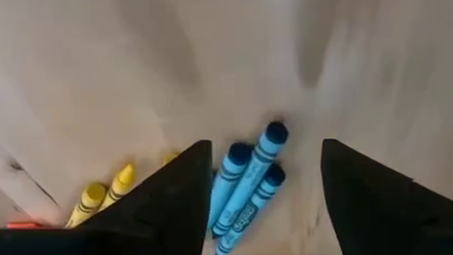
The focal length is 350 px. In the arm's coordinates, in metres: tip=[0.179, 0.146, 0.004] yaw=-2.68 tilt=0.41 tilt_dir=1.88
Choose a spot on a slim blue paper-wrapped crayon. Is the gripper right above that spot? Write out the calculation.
Slim blue paper-wrapped crayon: pixel (236, 159)
Going straight down, the gripper lands at: (269, 126)
Error right in the image ≈ -0.011 m
Error up in the image ≈ -0.016 m
Image right, in the arm's axes = (cos(yaw), sin(yaw)) = (cos(-2.68), sin(-2.68)) = (-0.895, -0.445)
Image up, in the arm's axes = (-sin(yaw), cos(yaw)) = (0.445, -0.895)
Move = error right × image right + error up × image up = -0.011 × (-0.895, -0.445) + (-0.016) × (0.445, -0.895) = (0.003, 0.019) m
New position = tip + move = (0.179, 0.146) + (0.003, 0.019) = (0.182, 0.165) m
Length of the move = √(0.003² + 0.019²) = 0.019 m
Lined up (within 0.02 m)? 0.019 < 0.02, so yes
